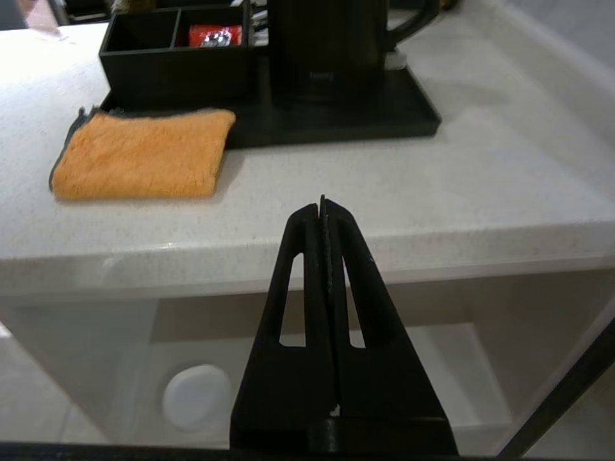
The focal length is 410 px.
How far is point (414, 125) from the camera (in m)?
0.395
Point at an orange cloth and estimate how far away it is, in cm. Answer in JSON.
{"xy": [144, 153], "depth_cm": 37.3}
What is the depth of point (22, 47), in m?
0.668
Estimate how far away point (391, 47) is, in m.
0.465
